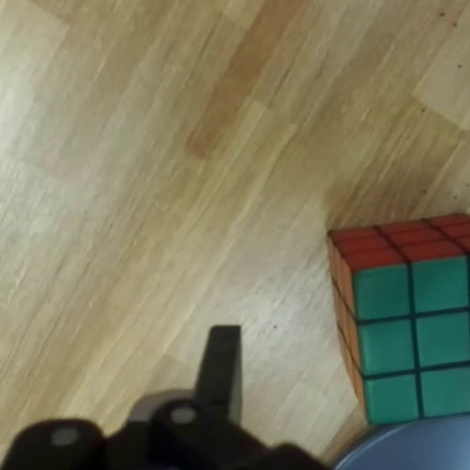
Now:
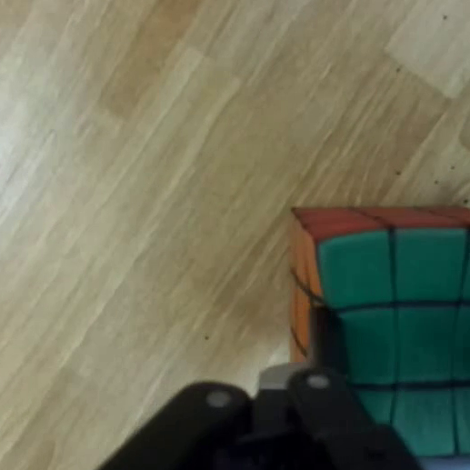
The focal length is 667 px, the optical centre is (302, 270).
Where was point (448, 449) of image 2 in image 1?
[469, 407]
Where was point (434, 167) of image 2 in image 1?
[452, 186]
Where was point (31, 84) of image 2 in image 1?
[132, 137]
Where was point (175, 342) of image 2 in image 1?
[251, 331]
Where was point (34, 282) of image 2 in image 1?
[139, 290]
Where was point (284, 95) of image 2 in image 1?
[331, 135]
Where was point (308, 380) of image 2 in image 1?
on the gripper
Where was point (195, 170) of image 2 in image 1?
[262, 197]
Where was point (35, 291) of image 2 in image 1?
[141, 297]
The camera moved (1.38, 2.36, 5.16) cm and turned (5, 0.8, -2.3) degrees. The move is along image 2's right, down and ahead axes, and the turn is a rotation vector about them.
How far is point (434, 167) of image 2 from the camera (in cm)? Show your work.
In image 1: (452, 186)
Lens distortion: small
Corrected for the turn = (452, 186) rotated by (-5, -0.8, 2.3) degrees = (443, 251)
Parallax in y = 251 − 167 = 84 px
Pixels from centre = 251 − 270 = -19 px
Depth = (focal length × move down − pixels from centre × move ahead) / parallax = (667 × 2.36 − (-19) × 5.16) / 84 = (1574.12 − (-98.04)) / 84 = 1672.16 / 84 = 19.9 cm
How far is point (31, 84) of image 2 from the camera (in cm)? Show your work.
In image 1: (132, 137)
Lens distortion: small
Corrected for the turn = (132, 137) rotated by (-5, -0.8, 2.3) degrees = (129, 189)
Parallax in y = 189 − 84 = 105 px
Pixels from centre = 189 − 270 = -81 px
Depth = (focal length × move down − pixels from centre × move ahead) / parallax = (667 × 2.36 − (-81) × 5.16) / 105 = (1574.12 − (-417.96)) / 105 = 1992.08 / 105 = 19.0 cm
